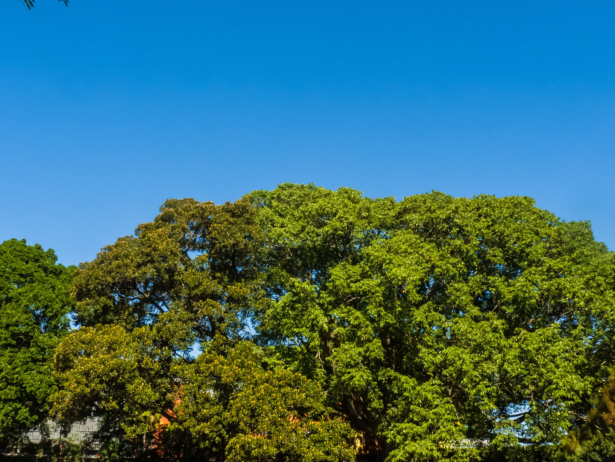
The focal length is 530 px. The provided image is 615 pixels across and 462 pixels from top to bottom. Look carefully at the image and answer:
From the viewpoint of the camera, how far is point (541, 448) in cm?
2522

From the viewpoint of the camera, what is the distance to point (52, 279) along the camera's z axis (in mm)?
30293

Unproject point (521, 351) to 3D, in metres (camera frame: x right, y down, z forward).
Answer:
(9.56, 5.42, 24.04)

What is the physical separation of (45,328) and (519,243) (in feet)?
84.9

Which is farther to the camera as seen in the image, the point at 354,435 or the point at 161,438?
the point at 161,438

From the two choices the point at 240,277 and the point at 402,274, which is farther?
the point at 240,277

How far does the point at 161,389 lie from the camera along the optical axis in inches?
976

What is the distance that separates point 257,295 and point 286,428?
743cm

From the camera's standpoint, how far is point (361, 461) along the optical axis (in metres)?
32.9

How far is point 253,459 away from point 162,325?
7805 millimetres

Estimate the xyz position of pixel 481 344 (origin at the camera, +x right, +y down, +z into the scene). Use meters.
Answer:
(7.75, 5.09, 23.84)

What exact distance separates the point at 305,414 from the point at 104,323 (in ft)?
38.3

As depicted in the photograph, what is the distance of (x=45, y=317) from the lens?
95.3 ft

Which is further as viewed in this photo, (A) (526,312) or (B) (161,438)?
(B) (161,438)

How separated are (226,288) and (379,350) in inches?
349

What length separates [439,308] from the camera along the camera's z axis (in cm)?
2586

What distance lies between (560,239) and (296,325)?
15296 millimetres

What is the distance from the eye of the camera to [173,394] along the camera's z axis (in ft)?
83.8

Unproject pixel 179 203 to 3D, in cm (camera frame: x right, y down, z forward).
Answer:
(-732, -156, 3017)

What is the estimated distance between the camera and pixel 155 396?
78.5ft

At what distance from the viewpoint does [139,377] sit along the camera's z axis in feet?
78.5
